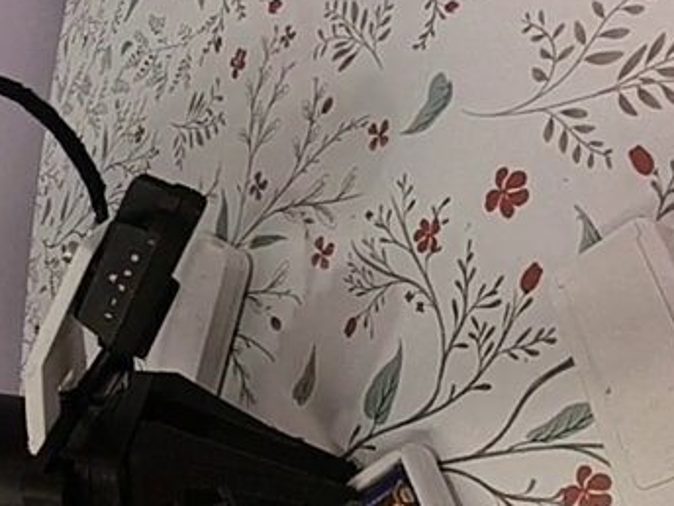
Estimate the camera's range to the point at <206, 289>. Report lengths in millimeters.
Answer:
approximately 327mm
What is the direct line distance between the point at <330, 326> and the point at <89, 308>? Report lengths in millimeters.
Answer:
approximately 105mm
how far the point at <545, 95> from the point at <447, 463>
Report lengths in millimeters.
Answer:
approximately 123mm
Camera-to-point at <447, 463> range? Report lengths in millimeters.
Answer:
approximately 214mm
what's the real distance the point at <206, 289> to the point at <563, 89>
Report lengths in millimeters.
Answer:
approximately 200mm
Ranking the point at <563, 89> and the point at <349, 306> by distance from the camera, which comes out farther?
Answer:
the point at <349, 306>
